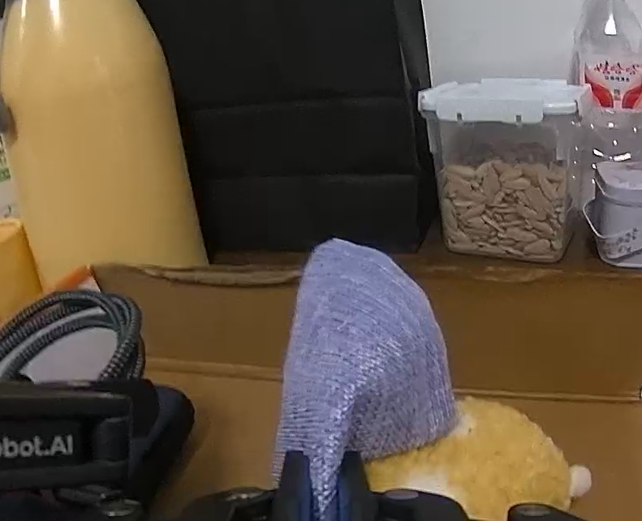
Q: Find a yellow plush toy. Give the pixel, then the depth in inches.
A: <489, 460>, 6.9 inches
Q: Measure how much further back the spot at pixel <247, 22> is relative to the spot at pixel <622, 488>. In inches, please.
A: 9.5
